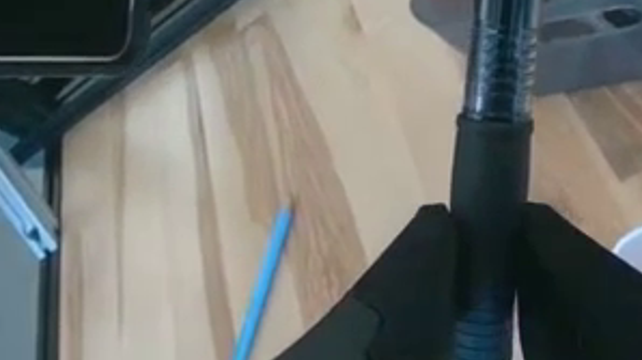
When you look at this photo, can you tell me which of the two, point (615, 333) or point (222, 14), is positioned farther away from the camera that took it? Point (222, 14).
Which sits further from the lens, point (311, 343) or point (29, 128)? Point (29, 128).
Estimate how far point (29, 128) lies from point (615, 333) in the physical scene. Around 58.0 centimetres.
